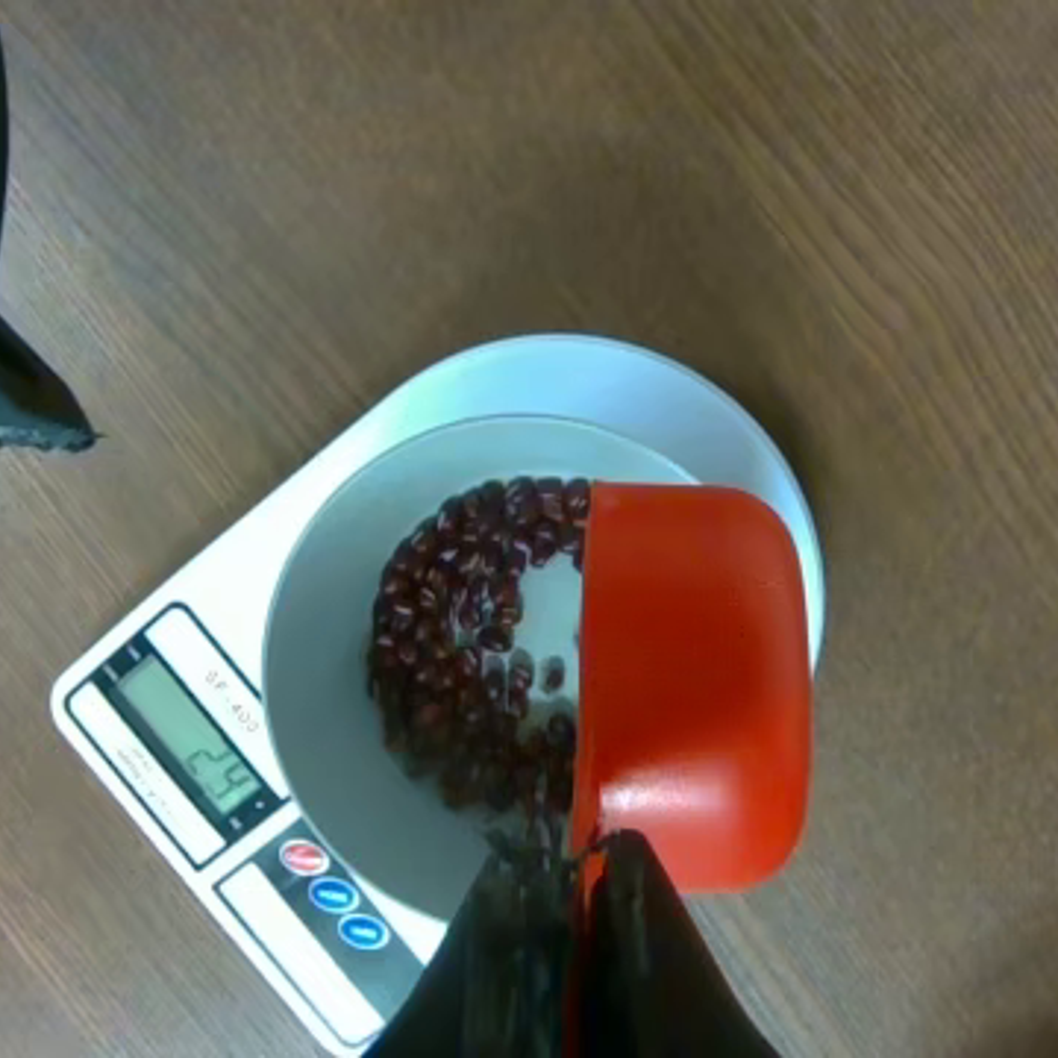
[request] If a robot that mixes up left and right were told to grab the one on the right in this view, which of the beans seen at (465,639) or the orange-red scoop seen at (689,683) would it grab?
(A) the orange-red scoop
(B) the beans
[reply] B
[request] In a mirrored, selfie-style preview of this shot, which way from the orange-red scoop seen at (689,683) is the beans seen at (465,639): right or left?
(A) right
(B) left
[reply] A
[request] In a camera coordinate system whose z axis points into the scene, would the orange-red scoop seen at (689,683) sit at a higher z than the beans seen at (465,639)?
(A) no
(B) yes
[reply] A
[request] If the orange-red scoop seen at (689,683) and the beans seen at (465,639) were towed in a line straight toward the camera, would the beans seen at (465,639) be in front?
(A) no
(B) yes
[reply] A
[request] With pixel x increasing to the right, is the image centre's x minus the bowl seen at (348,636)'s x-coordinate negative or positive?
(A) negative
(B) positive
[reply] B
